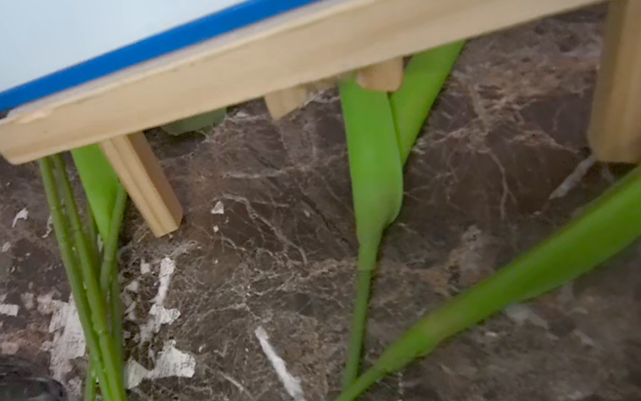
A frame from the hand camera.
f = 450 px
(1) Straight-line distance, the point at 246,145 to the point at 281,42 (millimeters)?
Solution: around 99 millimeters
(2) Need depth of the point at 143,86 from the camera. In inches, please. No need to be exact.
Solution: around 5 inches
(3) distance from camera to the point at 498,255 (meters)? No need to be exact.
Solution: around 0.18 meters
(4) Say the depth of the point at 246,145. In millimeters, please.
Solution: around 221 millimeters
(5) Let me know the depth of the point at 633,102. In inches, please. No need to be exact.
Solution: around 6 inches
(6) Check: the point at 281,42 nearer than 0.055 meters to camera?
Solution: no
